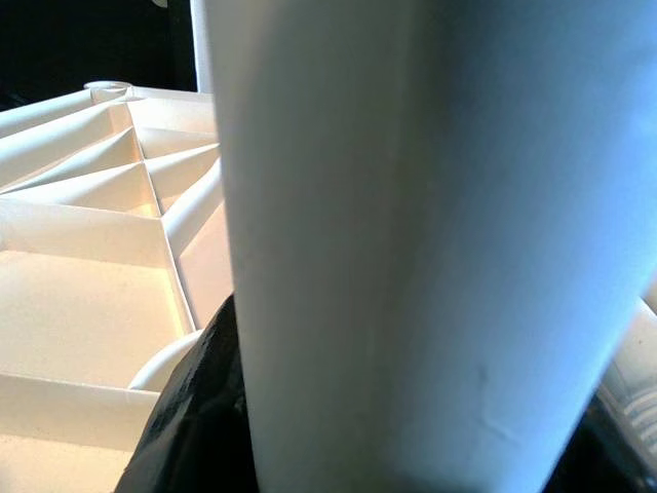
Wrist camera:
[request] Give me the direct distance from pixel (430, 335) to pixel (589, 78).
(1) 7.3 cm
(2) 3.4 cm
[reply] (2) 3.4 cm
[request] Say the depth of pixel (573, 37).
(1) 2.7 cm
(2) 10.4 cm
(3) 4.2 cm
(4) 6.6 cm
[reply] (3) 4.2 cm
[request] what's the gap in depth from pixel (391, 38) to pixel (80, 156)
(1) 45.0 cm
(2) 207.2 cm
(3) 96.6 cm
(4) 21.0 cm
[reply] (4) 21.0 cm
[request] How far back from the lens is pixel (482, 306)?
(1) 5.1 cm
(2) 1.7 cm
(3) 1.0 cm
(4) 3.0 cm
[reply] (1) 5.1 cm
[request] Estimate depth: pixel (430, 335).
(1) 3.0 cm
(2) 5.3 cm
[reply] (2) 5.3 cm
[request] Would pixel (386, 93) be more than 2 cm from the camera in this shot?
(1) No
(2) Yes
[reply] (2) Yes
